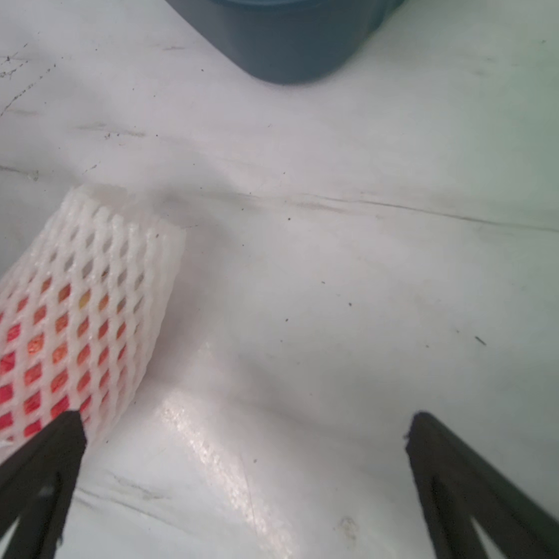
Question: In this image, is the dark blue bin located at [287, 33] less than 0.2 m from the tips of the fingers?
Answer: Yes.

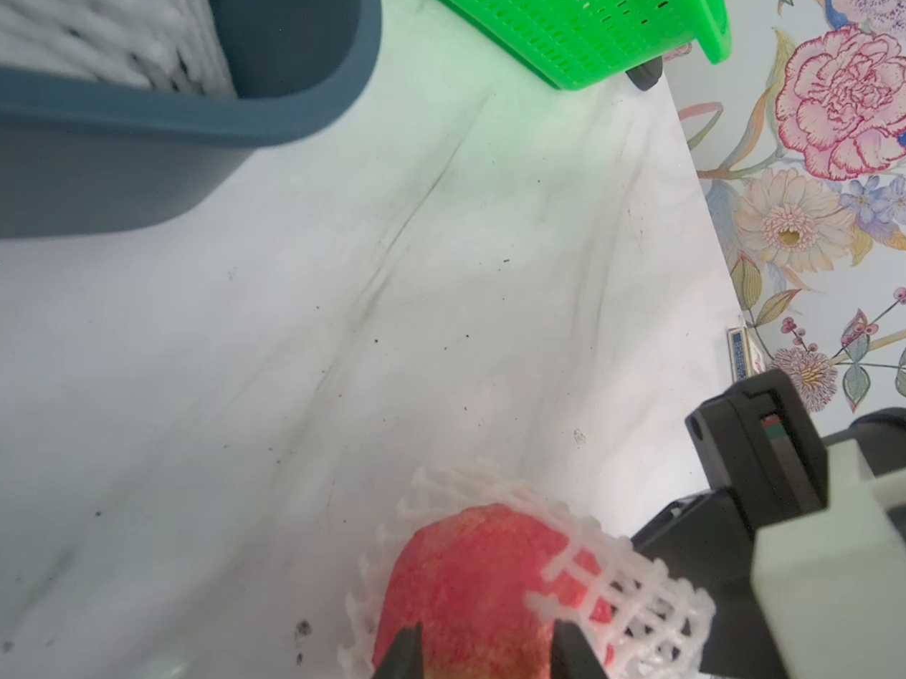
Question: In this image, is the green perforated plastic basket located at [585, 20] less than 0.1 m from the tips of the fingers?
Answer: No.

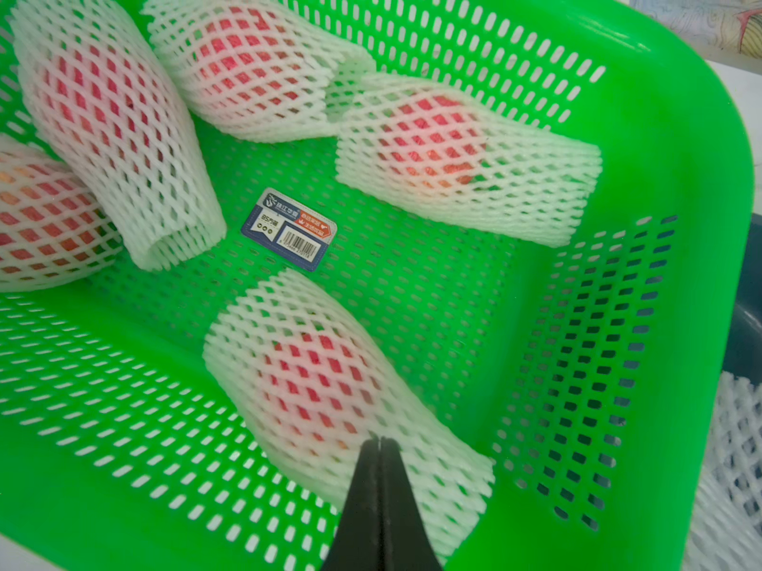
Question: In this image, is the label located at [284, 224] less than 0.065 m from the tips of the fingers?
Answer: No.

